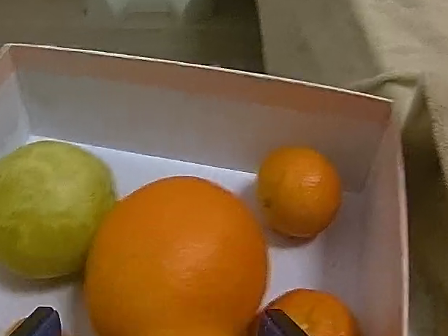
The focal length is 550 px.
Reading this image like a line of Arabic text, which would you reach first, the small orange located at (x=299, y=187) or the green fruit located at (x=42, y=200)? The small orange
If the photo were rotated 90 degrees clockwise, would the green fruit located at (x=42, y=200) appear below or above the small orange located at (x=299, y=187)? Above
